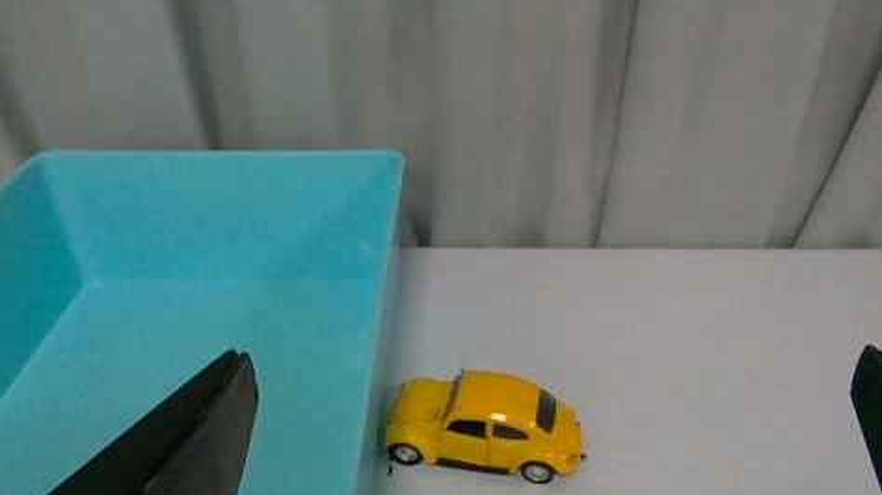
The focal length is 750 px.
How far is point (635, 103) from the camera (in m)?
0.49
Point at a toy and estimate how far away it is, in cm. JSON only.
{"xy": [482, 421], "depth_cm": 37.9}
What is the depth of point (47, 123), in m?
0.51
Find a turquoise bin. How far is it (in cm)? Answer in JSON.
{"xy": [106, 272], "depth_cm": 51.6}
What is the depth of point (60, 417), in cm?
41.7
